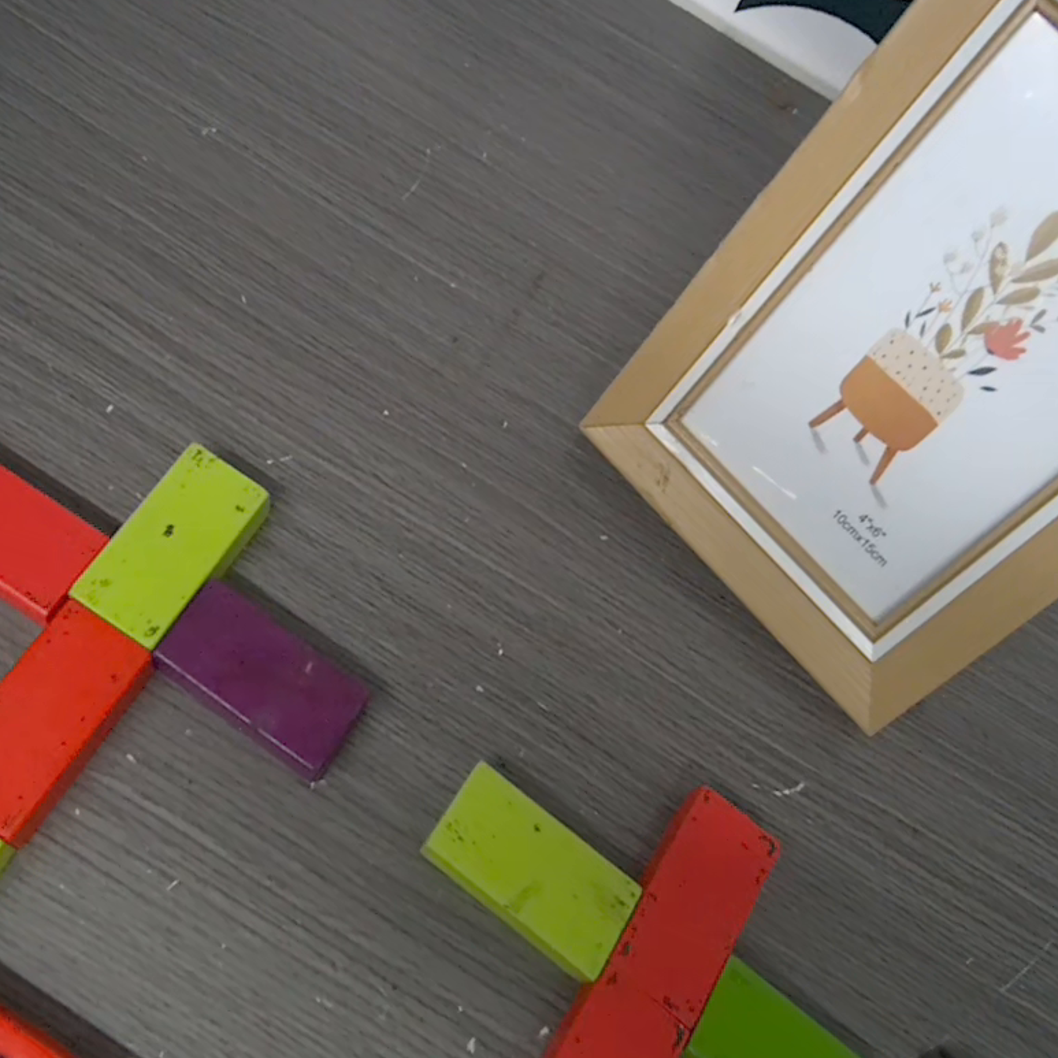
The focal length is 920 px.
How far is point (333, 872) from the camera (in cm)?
26.8
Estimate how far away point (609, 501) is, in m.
0.335
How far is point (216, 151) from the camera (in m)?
0.364
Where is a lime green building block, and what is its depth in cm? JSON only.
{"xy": [204, 508], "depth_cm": 28.4}
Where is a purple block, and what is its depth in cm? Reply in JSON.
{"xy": [231, 656], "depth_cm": 27.0}
